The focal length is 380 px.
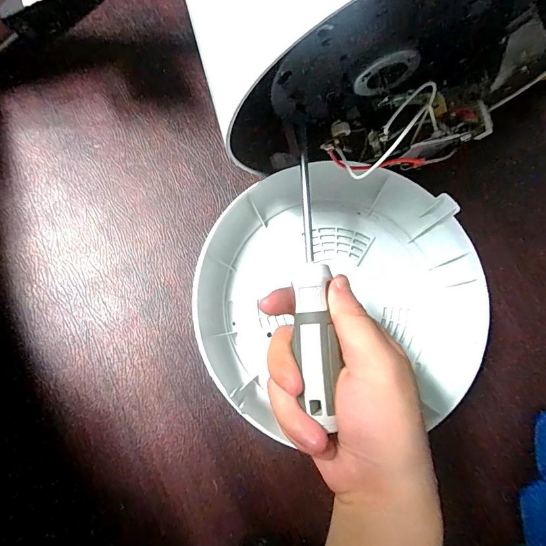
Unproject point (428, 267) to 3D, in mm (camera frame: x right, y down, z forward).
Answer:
(126, -5, 306)

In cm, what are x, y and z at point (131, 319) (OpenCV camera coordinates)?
(-10.9, 3.6, 29.2)

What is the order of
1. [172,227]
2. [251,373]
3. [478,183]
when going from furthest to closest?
[478,183]
[172,227]
[251,373]

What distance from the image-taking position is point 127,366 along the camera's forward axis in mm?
285

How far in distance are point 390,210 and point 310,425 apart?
0.196 m

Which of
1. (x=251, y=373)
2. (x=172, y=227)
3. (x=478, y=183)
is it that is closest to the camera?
(x=251, y=373)

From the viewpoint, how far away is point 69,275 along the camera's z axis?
0.974ft

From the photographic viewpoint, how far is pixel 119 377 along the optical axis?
282 mm

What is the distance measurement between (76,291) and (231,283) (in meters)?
0.120

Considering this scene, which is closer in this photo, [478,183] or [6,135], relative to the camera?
[6,135]

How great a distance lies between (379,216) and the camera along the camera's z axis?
31.7cm

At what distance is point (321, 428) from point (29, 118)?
13.32 inches

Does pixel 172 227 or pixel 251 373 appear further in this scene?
pixel 172 227

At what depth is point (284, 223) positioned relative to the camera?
314 mm

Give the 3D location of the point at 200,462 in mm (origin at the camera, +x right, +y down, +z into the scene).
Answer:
(-52, 136, 272)

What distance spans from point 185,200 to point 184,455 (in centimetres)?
19.6

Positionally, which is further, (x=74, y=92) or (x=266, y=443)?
(x=74, y=92)

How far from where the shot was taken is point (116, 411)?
27.7 cm

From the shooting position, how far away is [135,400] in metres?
0.280

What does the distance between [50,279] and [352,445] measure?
25.2 cm

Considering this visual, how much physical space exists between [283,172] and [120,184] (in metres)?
0.138

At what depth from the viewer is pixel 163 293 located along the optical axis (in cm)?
29.7

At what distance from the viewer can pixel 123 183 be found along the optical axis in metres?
0.314
